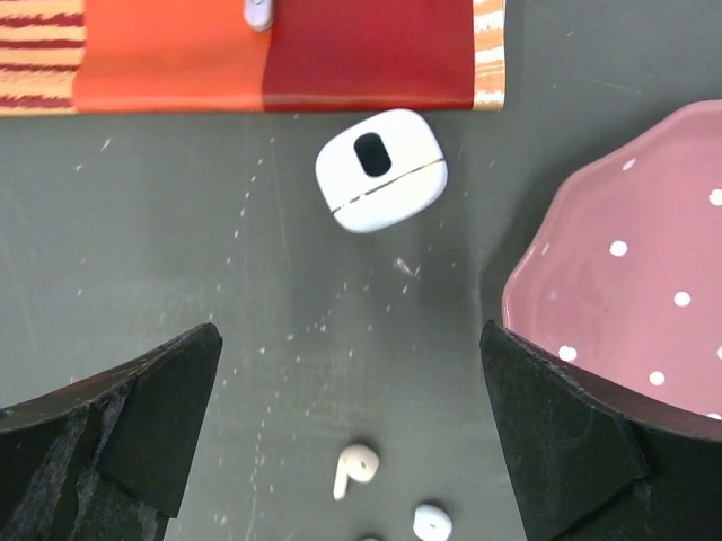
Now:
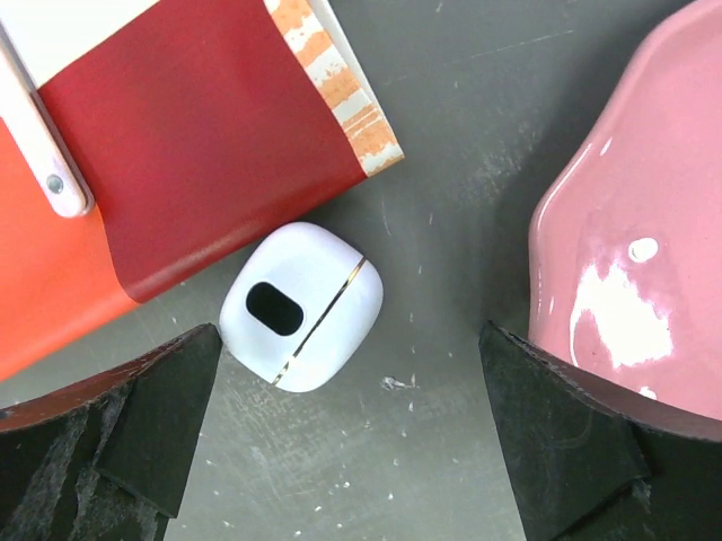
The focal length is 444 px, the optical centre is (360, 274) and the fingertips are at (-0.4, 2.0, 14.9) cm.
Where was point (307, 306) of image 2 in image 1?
[394, 164]
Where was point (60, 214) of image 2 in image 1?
[245, 18]
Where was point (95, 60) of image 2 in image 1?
out of view
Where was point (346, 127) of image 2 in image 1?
[478, 67]
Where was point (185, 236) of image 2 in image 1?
[326, 81]
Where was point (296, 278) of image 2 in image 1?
[396, 142]
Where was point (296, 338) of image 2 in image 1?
[374, 182]
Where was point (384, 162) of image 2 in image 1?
[489, 101]
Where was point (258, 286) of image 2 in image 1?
[369, 134]
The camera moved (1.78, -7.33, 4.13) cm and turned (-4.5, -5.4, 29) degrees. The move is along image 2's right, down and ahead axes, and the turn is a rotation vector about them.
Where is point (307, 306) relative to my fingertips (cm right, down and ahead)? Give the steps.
Same point in image 1: (394, 164)
Lens distortion: small
Corrected for the turn = (394, 164) rotated by (4.5, 5.4, -29) degrees = (368, 114)
Shift in y = 114 − 306 = -192 px
Pixels from centre = 114 − 274 = -160 px
Depth = (focal length × move down − pixels from centre × move ahead) ÷ shift = (444 × (-7.33) − (-160) × 4.13) ÷ (-192) = (-3254.52 − (-660.8)) ÷ (-192) = -2593.72 ÷ (-192) = 13.5 cm
Right of the camera = (x − centre x) × depth ÷ focal length = (307 − 360) × 13.5 ÷ 444 = -1.6 cm
Down from the camera = (y − centre y) × depth ÷ focal length = (306 − 274) × 13.5 ÷ 444 = 1.0 cm
From the fingertips = (right, down, depth) − fingertips = (-1.6, 1.0, 13.5) − (-0.4, 2.0, 14.9) = (-1.2, -1.0, -1.4) cm
Between the fingers? maybe
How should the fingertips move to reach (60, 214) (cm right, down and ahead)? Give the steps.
Same point in image 1: (245, 18)
Lens distortion: small
Corrected for the turn = (245, 18) rotated by (4.5, 5.4, -29) degrees = (165, 60)
Shift in y = 60 − 214 = -154 px
Pixels from centre = 60 − 274 = -214 px
Depth = (focal length × move down − pixels from centre × move ahead) ÷ shift = (444 × (-7.33) − (-214) × 4.13) ÷ (-154) = (-3254.52 − (-883.82)) ÷ (-154) = -2370.7 ÷ (-154) = 15.4 cm
Right of the camera ≈ -10.6 cm
Down from the camera ≈ -2.1 cm
From the fingertips = (right, down, depth) − fingertips = (-10.6, -2.1, 15.4) − (-0.4, 2.0, 14.9) = (-10.2, -4.1, 0.5) cm
Between the fingers? no
